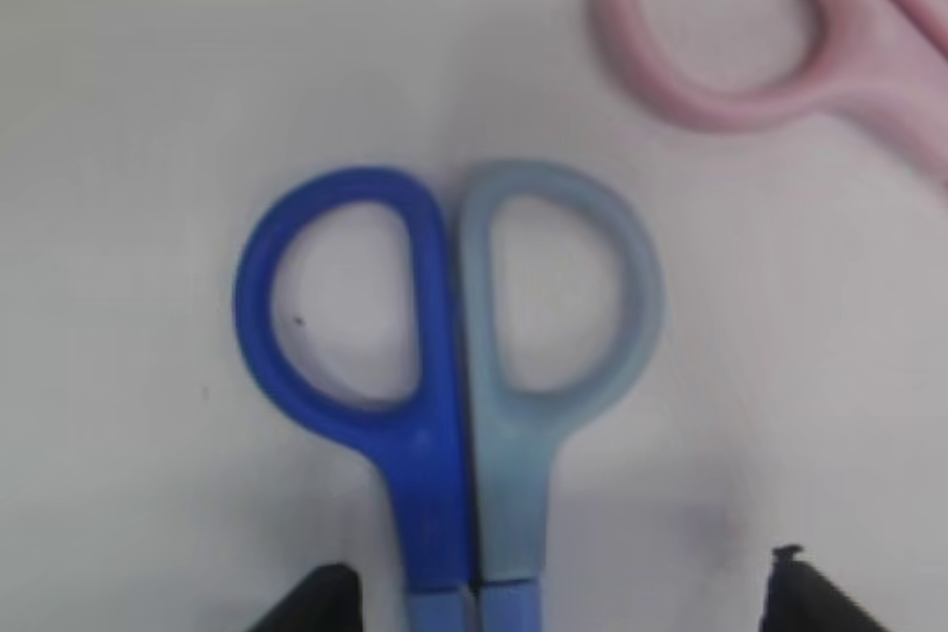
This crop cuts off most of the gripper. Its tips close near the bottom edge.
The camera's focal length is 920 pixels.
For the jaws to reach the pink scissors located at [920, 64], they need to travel 1.7 in to the right, 2.7 in up and 0.6 in forward.
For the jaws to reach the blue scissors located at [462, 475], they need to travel 0.5 in to the left, 0.7 in up and 0.3 in forward.
